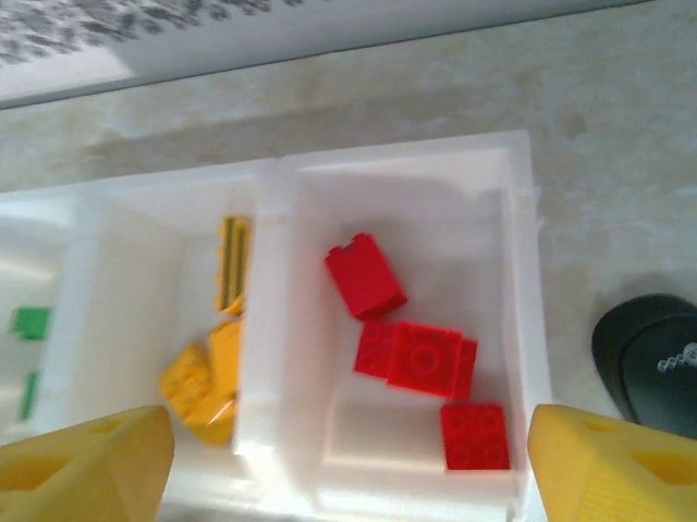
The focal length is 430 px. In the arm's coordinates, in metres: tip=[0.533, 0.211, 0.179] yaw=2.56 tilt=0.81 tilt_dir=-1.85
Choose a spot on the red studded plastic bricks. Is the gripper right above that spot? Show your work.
Red studded plastic bricks: at (425, 359)
Spot straight below the gripper: (436, 411)
Error right in the image ≈ 0.002 m
Error up in the image ≈ 0.025 m
Image right, in the arm's axes = (cos(yaw), sin(yaw)) = (cos(2.56), sin(2.56)) = (-0.836, 0.549)
Image up, in the arm's axes = (-sin(yaw), cos(yaw)) = (-0.549, -0.836)
Move = error right * image right + error up * image up = 0.002 * (-0.836, 0.549) + 0.025 * (-0.549, -0.836) = (-0.015, -0.020) m
Target = tip + move = (0.533, 0.211) + (-0.015, -0.020) = (0.518, 0.191) m
Distance to move = sqrt((-0.015)^2 + (-0.020)^2) = 0.025 m
Lined up (within 0.02 m)? 0.025 >= 0.02, so no
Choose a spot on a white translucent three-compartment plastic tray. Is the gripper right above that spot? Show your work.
White translucent three-compartment plastic tray: at (265, 325)
Spot straight below the gripper: (436, 411)
Error right in the image ≈ -0.067 m
Error up in the image ≈ 0.040 m
Image right, in the arm's axes = (cos(yaw), sin(yaw)) = (cos(2.56), sin(2.56)) = (-0.836, 0.549)
Image up, in the arm's axes = (-sin(yaw), cos(yaw)) = (-0.549, -0.836)
Move = error right * image right + error up * image up = -0.067 * (-0.836, 0.549) + 0.040 * (-0.549, -0.836) = (0.034, -0.070) m
Target = tip + move = (0.533, 0.211) + (0.034, -0.070) = (0.567, 0.141) m
Distance to move = sqrt(0.034^2 + (-0.070)^2) = 0.078 m
Lined up (within 0.02 m)? 0.078 >= 0.02, so no
